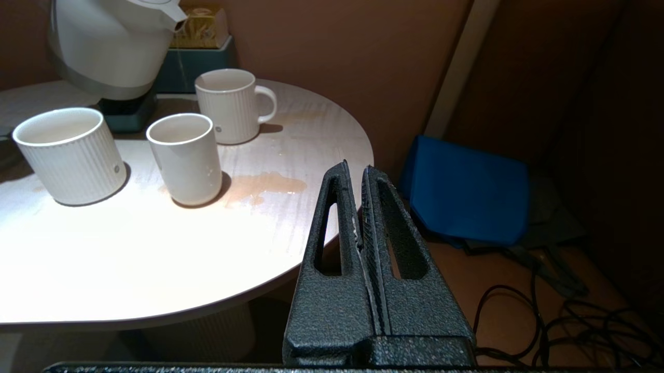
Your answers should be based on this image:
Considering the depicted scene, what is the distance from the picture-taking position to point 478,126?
2.837ft

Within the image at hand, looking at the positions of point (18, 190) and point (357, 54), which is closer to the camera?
point (18, 190)

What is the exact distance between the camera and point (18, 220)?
407mm

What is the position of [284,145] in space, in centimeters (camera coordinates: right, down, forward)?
(-8.5, -7.0, 56.4)

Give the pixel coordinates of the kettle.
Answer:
(109, 46)

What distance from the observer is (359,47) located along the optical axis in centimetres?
78.2

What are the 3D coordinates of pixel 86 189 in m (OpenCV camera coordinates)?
(-0.318, 0.003, 0.420)

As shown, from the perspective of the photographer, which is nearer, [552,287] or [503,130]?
[552,287]

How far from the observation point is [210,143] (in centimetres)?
40.1

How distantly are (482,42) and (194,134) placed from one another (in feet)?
2.200

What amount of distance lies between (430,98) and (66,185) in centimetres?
79.5

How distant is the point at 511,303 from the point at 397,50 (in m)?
0.623

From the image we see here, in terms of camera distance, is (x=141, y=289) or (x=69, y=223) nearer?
(x=141, y=289)

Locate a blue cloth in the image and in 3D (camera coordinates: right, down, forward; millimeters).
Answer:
[467, 187], at (328, 1, 822)

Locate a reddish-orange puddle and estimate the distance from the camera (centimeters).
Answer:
[265,184], 48.0 centimeters

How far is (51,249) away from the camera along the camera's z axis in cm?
37.2

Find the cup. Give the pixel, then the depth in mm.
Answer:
(183, 156), 382 mm

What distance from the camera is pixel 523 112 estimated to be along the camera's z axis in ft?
2.720

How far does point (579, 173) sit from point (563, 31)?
0.334 metres

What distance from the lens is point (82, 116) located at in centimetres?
43.5

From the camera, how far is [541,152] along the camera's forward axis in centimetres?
90.2
